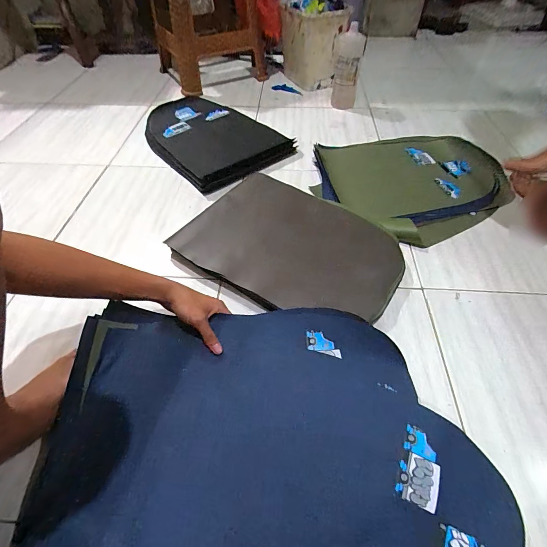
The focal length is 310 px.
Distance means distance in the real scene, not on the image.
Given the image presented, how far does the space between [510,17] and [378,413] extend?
2273 millimetres

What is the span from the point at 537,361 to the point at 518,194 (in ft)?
1.468

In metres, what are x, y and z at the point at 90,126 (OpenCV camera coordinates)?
(-0.597, -0.482, 1.022)

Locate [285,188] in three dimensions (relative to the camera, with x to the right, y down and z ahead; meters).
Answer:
(0.030, -0.205, 0.755)

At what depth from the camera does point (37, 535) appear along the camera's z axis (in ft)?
1.116

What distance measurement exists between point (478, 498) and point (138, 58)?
5.754 feet

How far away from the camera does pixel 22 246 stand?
38.2cm

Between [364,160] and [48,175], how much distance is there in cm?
86.2

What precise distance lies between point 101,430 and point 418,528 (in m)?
0.417

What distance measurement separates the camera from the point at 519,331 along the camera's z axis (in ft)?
1.787

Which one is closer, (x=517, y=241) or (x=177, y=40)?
(x=517, y=241)

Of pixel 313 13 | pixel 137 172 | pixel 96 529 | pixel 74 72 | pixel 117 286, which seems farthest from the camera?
pixel 74 72

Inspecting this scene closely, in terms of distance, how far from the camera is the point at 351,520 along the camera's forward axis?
14.98 inches

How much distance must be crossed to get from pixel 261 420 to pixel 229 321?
162 mm

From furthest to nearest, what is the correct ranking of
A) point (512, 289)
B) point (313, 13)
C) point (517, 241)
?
point (313, 13), point (517, 241), point (512, 289)

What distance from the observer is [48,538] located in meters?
0.342

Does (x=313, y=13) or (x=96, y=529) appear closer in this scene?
(x=96, y=529)

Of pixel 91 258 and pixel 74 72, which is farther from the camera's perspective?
pixel 74 72

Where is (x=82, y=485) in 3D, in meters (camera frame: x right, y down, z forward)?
(-0.233, 0.259, 0.382)

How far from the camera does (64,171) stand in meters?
0.841

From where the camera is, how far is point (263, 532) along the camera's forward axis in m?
0.380

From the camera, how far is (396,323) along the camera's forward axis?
1.795 ft

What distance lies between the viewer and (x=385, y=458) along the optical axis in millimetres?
415
